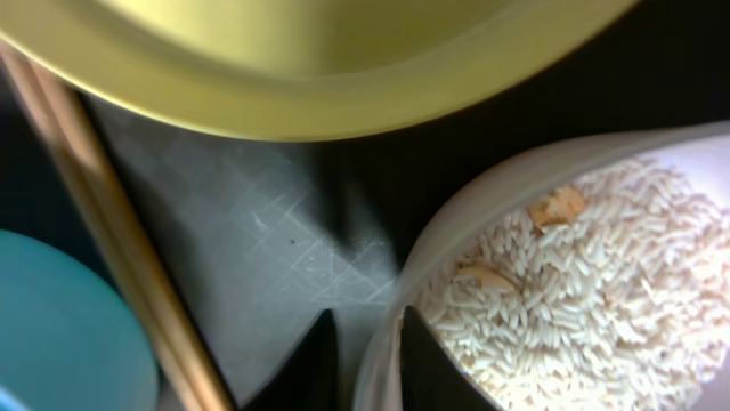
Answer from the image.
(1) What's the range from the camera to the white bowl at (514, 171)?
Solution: approx. 9.7 cm
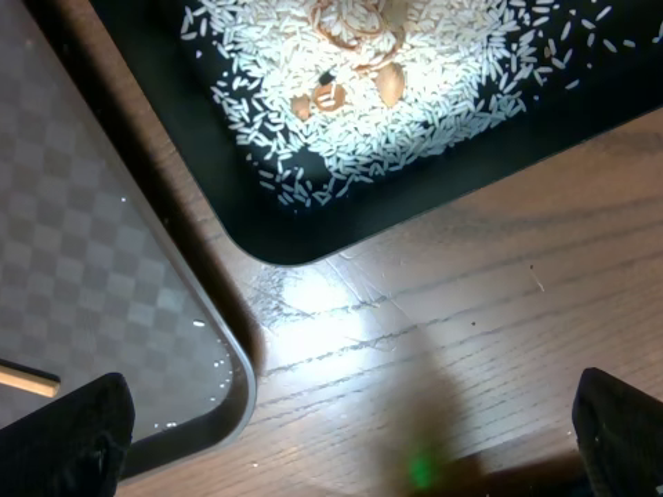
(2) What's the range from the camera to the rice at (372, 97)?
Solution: approx. 18.5 cm
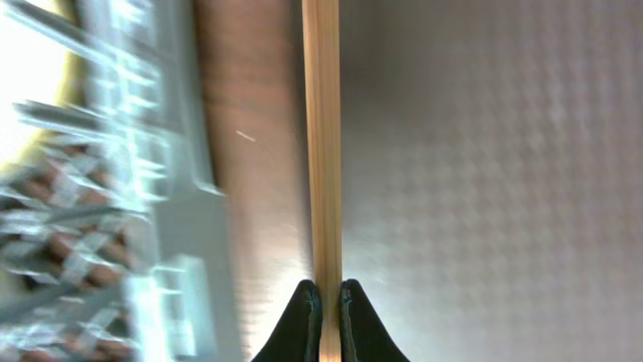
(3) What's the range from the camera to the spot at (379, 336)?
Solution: approx. 6.4 cm
